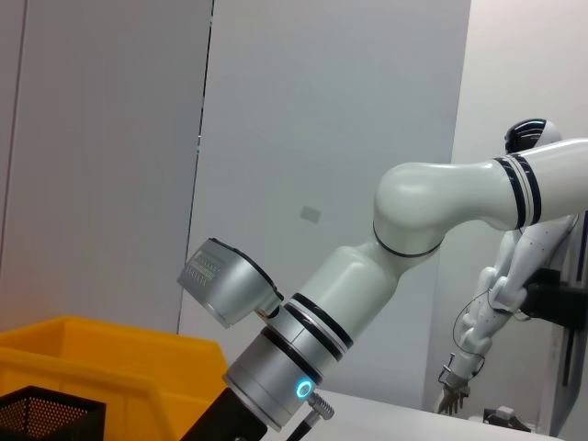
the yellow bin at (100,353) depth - 2.0 ft
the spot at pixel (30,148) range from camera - 1.8 ft
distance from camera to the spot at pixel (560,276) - 6.4 ft
